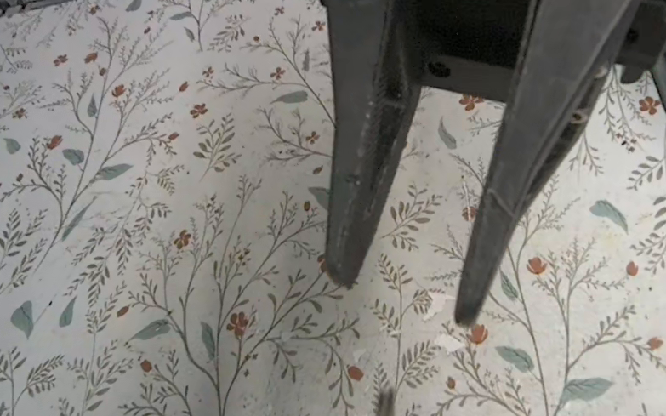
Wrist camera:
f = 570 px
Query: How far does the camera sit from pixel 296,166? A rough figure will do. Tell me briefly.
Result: Around 18 inches.
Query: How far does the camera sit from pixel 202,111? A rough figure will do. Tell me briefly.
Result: Around 21 inches.
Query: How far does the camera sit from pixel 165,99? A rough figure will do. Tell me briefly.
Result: Around 22 inches.
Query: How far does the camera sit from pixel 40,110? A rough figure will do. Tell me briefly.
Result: Around 24 inches.
